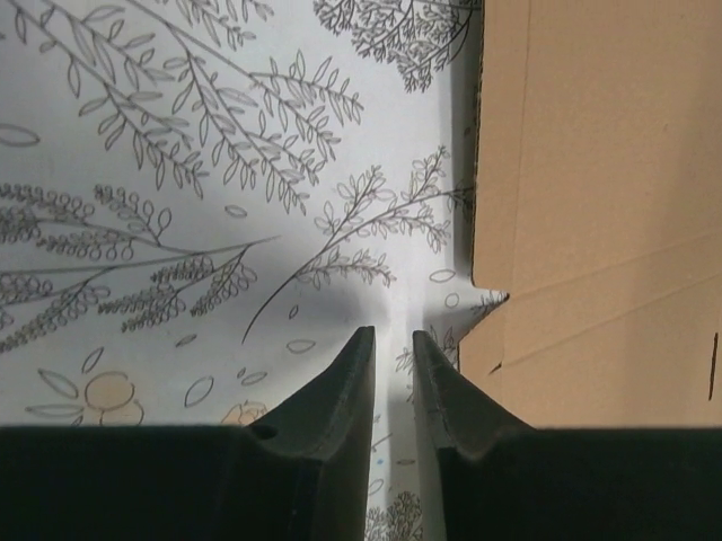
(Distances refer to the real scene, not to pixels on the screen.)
point (205, 299) ↔ point (305, 313) distance: 1.1 inches
how much farther point (305, 313) is than point (126, 64): 1.4 inches
point (222, 51) camera range: 4.7 inches
range to point (402, 233): 6.2 inches
point (205, 299) vs point (54, 188) closest: point (54, 188)
depth reading for point (490, 254): 6.8 inches
